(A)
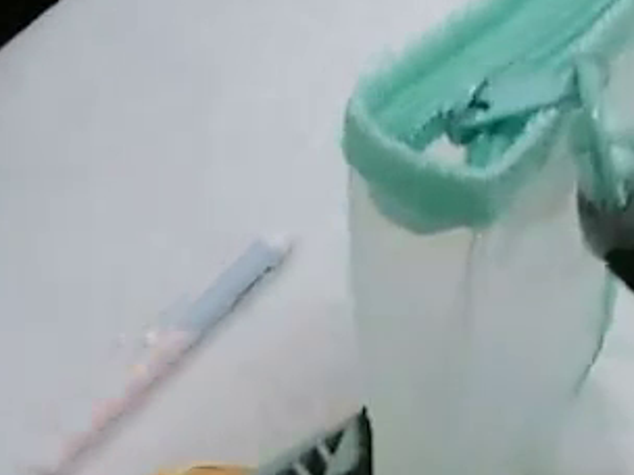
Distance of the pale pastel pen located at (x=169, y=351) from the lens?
409 mm.
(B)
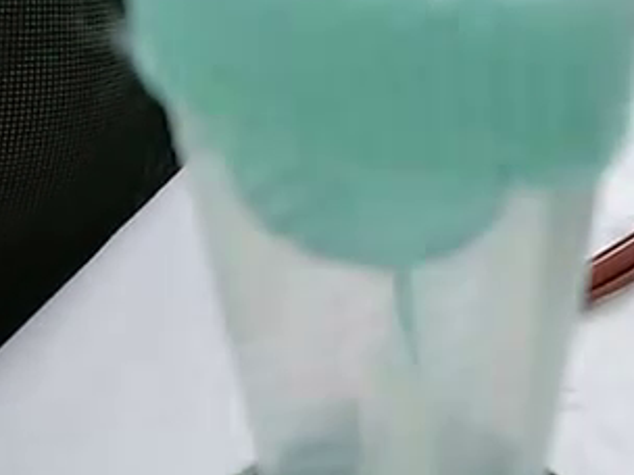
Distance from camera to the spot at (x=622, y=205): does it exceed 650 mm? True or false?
False.
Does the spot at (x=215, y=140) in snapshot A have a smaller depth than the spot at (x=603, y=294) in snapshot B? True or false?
False.
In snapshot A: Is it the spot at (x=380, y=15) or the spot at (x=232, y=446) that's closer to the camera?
The spot at (x=232, y=446).
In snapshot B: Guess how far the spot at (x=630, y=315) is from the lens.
320 mm.
